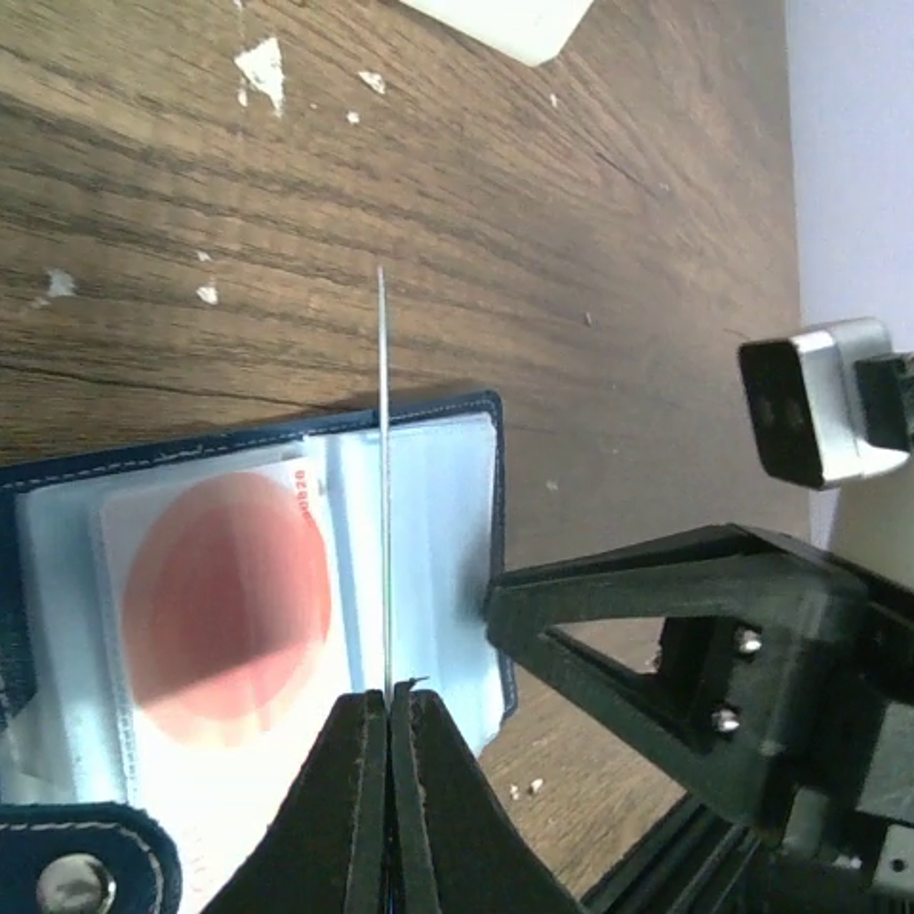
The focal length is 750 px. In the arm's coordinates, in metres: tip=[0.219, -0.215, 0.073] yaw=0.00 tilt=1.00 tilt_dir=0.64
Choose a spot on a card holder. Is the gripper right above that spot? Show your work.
Card holder: pixel (31, 789)
Where the gripper would land: (141, 681)
Offset right in the picture ≈ -0.018 m
Offset up in the picture ≈ -0.015 m
Picture right, in the arm's axes = (cos(yaw), sin(yaw)) = (cos(0.00), sin(0.00)) = (1.000, 0.000)
Picture up, in the arm's axes = (-sin(yaw), cos(yaw)) = (0.000, 1.000)
Move = offset right × picture right + offset up × picture up = -0.018 × (1.000, 0.000) + (-0.015) × (0.000, 1.000) = (-0.018, -0.015) m
Target = tip + move = (0.219, -0.215) + (-0.018, -0.015) = (0.201, -0.230) m
Length of the move = √((-0.018)² + (-0.015)²) = 0.023 m
Lined up (within 0.02 m)? 0.023 ≥ 0.02, so no
